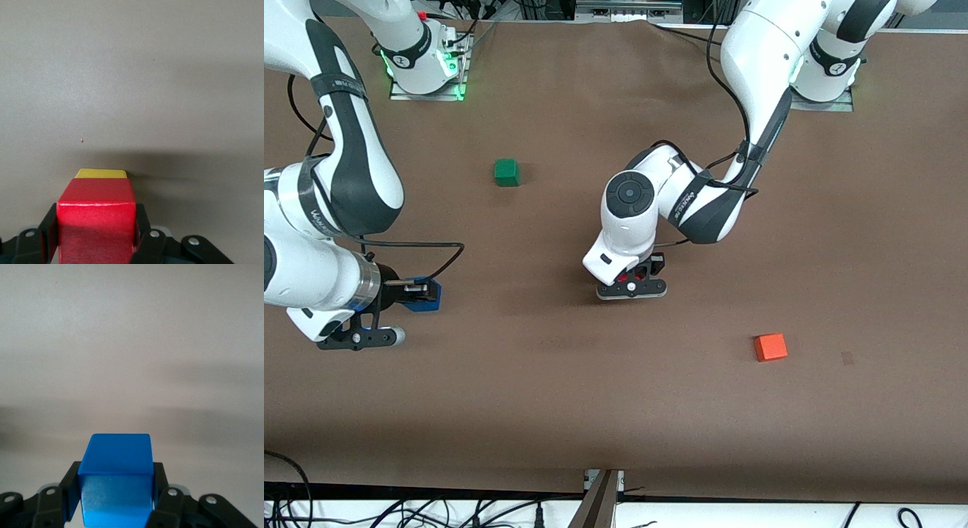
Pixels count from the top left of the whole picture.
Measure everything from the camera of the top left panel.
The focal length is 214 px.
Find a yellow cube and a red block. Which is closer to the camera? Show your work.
Yellow cube: at (101, 173), depth ≈ 21.8 cm
Red block: at (95, 220), depth ≈ 14.1 cm
Compare the depths: 14.1 < 21.8
Answer: red block
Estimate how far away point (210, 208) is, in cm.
23.4
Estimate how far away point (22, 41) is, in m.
0.22
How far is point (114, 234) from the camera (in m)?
0.14
